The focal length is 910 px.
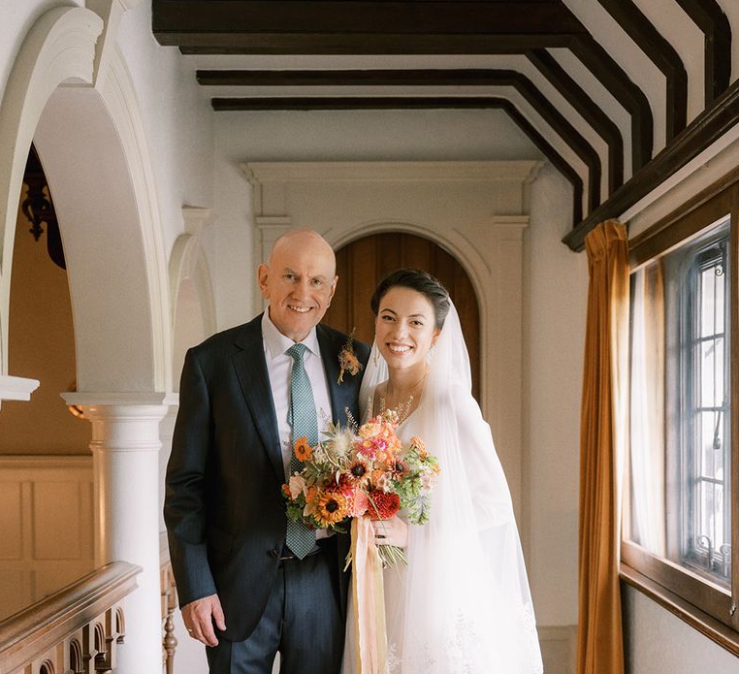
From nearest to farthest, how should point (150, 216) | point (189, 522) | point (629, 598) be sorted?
point (189, 522)
point (150, 216)
point (629, 598)

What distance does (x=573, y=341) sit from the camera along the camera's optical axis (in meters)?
5.87

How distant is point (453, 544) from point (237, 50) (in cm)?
296

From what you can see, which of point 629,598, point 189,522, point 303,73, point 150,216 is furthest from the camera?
point 303,73

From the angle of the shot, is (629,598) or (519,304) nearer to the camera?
(629,598)

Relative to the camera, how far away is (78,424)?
5.97 m

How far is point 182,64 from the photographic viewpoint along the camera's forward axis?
15.9 ft

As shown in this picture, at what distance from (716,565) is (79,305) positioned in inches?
108

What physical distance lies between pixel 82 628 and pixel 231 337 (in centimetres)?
100

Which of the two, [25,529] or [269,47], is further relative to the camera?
[25,529]

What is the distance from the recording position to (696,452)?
3.80 metres

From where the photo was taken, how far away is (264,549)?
8.05 feet

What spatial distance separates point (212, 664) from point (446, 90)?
155 inches

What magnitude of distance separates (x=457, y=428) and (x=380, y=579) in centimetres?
50

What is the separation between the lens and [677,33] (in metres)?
3.43

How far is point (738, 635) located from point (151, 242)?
8.68 ft

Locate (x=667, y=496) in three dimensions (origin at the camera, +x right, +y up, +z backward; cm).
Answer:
(134, -71, -410)

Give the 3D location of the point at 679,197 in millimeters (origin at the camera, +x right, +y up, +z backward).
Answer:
(1274, 574, -3759)

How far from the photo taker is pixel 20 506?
583 centimetres

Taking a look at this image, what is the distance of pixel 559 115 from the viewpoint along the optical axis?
515cm

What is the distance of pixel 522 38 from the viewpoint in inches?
163

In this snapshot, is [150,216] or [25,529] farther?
[25,529]

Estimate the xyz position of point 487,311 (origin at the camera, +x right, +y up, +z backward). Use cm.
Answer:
(76, 16, -589)
